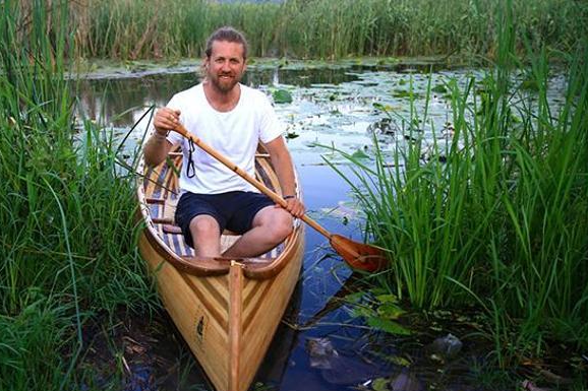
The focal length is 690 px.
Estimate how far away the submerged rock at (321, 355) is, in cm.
323.6
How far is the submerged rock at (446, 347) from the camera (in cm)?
313.5
